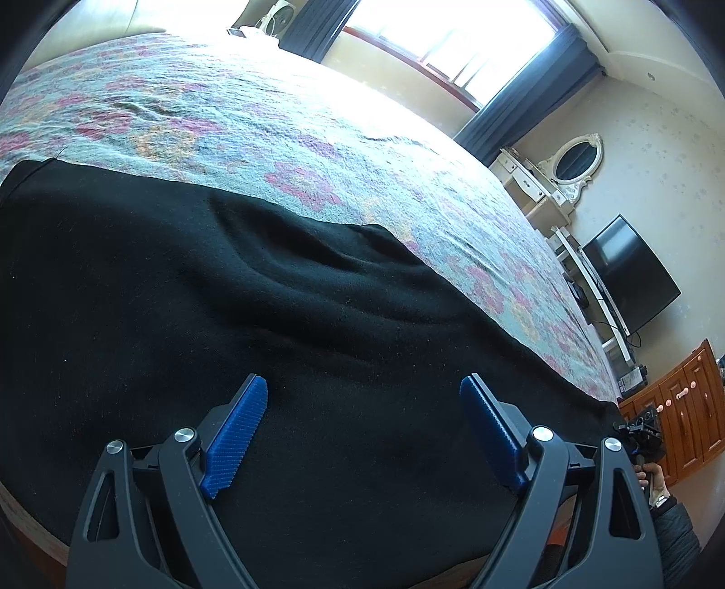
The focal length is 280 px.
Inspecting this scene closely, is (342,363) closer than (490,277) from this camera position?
Yes

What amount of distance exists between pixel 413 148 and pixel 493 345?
21.46 inches

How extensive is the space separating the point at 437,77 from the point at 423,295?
128.33 inches

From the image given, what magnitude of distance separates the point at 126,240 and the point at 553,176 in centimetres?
329.0

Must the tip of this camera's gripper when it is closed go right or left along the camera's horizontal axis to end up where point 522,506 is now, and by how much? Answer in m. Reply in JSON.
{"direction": "right", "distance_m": 0.035}

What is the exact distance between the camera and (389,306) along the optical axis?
181 millimetres

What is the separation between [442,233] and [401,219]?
2.99 inches

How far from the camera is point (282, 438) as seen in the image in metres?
0.11

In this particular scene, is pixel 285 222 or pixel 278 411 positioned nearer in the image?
pixel 278 411

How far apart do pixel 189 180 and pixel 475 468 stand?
0.29 m

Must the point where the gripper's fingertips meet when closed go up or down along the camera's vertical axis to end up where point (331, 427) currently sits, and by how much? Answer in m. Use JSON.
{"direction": "down", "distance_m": 0.024}

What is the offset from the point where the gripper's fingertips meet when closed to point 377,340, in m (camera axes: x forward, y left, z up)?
(0.029, -0.009, 0.013)

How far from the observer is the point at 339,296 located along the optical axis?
161 mm

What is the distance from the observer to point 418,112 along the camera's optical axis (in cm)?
250.9

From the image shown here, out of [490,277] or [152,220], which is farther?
[490,277]

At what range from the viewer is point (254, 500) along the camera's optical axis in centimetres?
8.3

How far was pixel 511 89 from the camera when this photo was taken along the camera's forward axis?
6.617ft

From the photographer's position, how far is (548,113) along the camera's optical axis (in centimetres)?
212.6

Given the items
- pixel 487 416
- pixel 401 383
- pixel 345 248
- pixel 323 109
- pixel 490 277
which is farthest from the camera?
pixel 323 109

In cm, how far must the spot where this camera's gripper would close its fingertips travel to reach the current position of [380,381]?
2.3

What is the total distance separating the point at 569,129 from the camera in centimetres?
202.2

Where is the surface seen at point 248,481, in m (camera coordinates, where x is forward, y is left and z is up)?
(0.087, 0.045, -0.070)

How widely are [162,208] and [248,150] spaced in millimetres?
153

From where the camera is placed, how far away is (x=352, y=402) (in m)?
0.13

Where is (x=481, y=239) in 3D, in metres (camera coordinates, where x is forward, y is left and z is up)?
(0.441, -0.207, 0.110)

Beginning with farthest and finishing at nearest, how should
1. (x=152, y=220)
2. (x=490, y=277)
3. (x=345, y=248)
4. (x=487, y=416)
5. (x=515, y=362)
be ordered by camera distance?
(x=490, y=277), (x=515, y=362), (x=345, y=248), (x=152, y=220), (x=487, y=416)

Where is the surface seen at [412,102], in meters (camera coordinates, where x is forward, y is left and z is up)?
(2.429, -0.553, 2.201)
